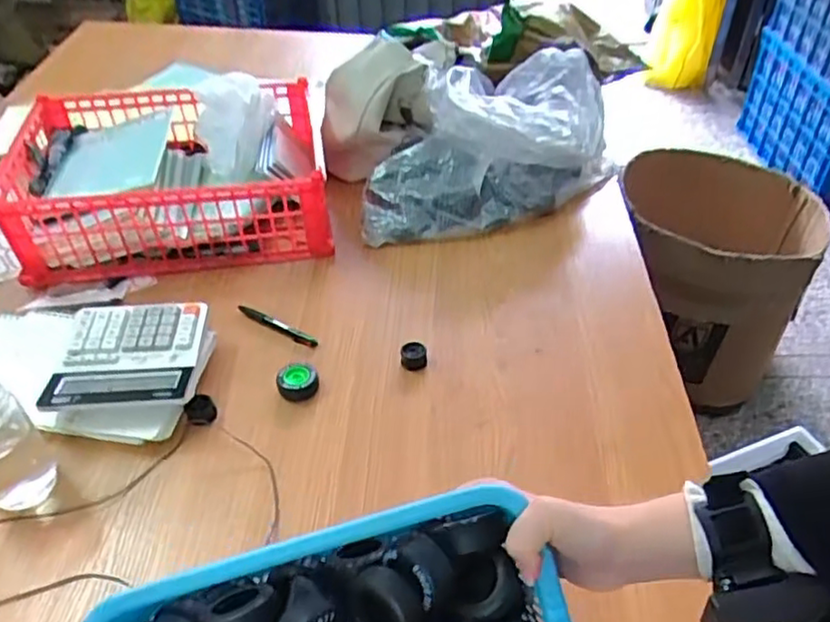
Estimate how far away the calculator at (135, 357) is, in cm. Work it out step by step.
Edge pixels: (38, 409), (207, 306)
True span ≈ 24.7 cm
Span in pixels = √((207 − 38)² + (409 − 306)²) = 198 px
Focal length ≈ 660 px
Distance from the camera = focal length × true span / span in pixels = 660 × 24.7 / 198 = 82.3 cm
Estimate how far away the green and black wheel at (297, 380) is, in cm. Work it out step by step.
Edge pixels: (276, 382), (319, 382)
True span ≈ 5.6 cm
Span in pixels = 319 − 276 = 43 px
Distance from the camera = focal length × true span / span in pixels = 660 × 5.6 / 43 = 86.0 cm
